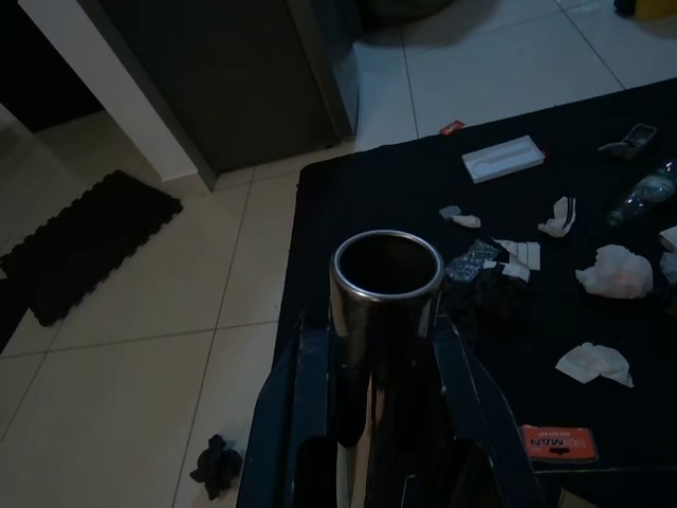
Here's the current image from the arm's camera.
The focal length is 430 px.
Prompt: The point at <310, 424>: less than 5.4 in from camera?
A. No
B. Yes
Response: B

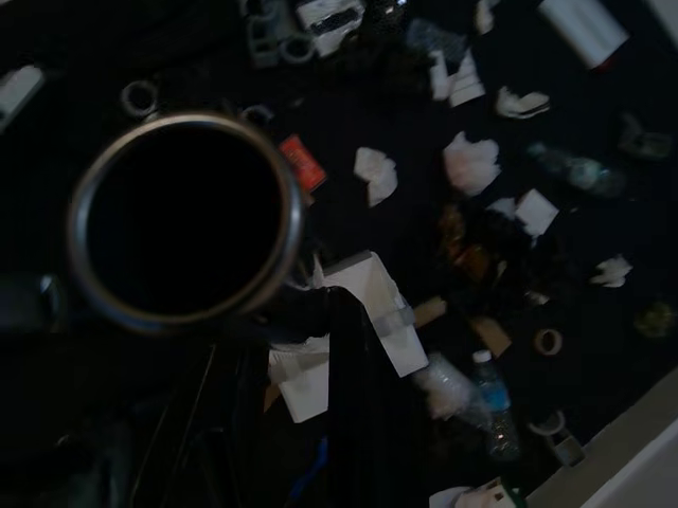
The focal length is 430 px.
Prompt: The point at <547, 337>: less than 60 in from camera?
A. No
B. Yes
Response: B

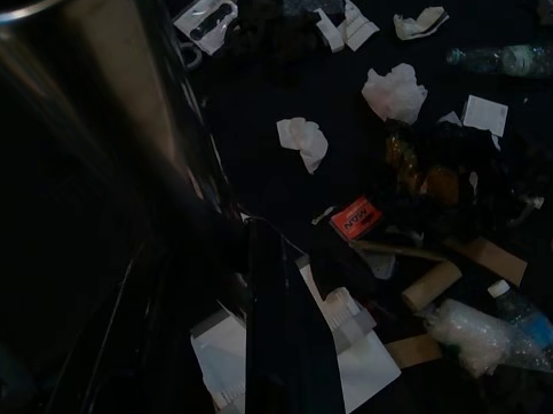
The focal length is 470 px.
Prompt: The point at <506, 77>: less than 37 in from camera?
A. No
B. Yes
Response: B

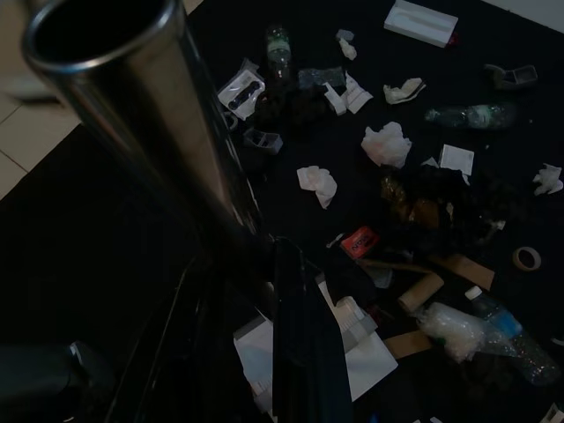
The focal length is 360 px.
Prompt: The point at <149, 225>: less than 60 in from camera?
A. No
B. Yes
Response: B

